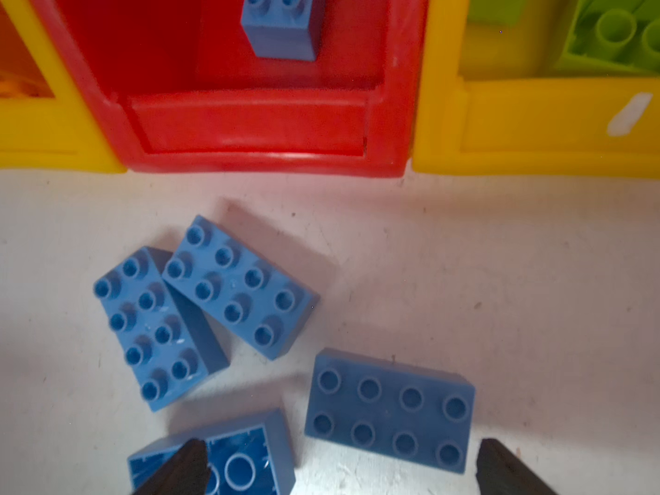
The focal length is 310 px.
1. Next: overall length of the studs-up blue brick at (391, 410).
0.064 m
